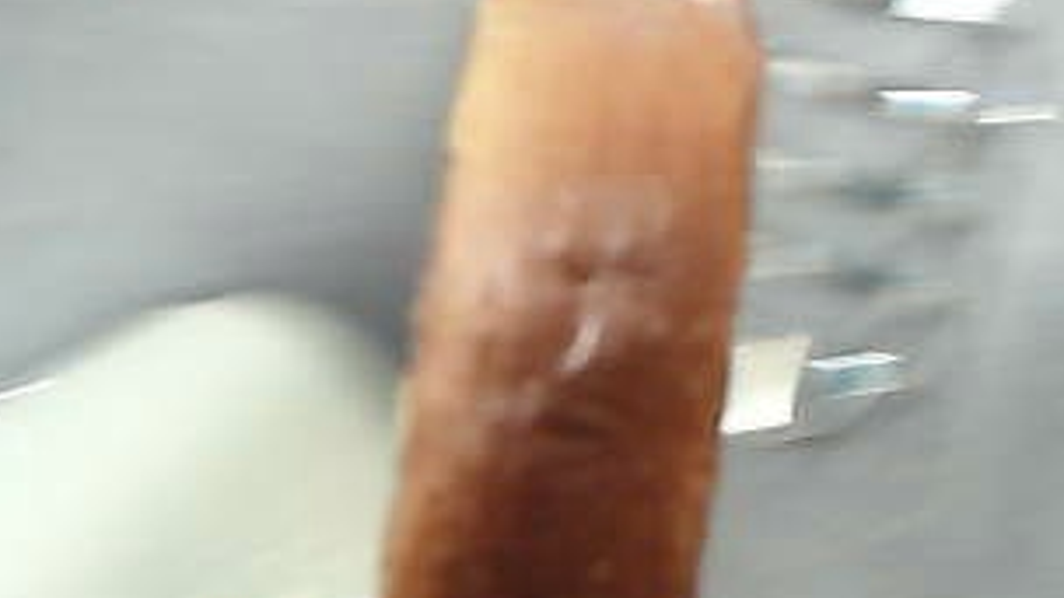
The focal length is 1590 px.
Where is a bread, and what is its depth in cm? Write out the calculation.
Location: (572, 326)
Opposite edges: (399, 471), (704, 513)
Size in pixels = sqrt((704 - 399)^2 + (513 - 471)^2) = 308 px
Real size: about 1.6 cm
Depth = focal length * real size / size in pixels = 1590 * 1.6 / 308 = 8.3 cm
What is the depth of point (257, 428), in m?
0.321
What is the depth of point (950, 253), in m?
0.310
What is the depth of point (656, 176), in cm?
7.8
